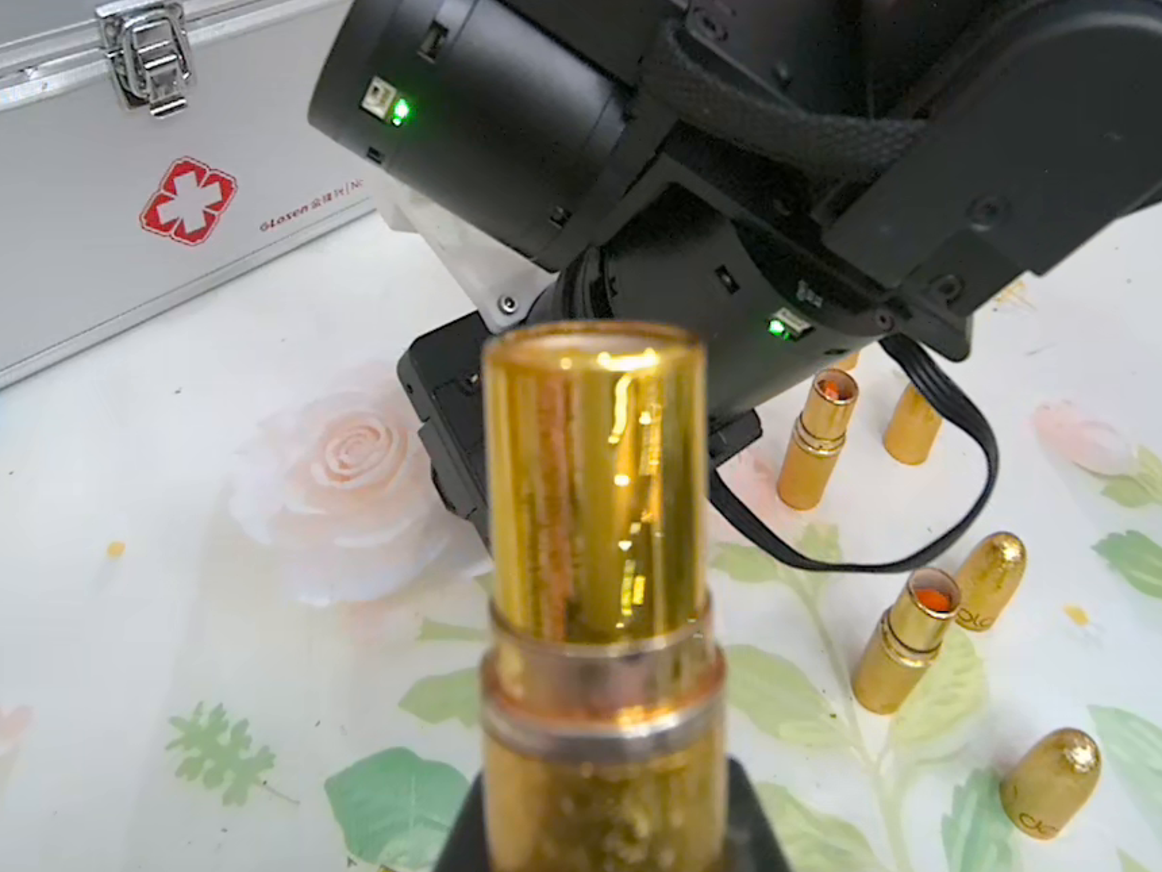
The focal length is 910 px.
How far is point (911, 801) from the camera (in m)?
0.290
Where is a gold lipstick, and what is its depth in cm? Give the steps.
Location: (604, 671)
Edges: (485, 734), (722, 729)
Span in the image = sqrt((722 - 485)**2 + (734 - 729)**2) = 237 px
Physical span ~ 1.8 cm
Depth = focal length * physical span / span in the image = 910 * 1.8 / 237 = 6.9 cm
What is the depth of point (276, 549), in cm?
33.1
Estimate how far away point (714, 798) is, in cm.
7.1
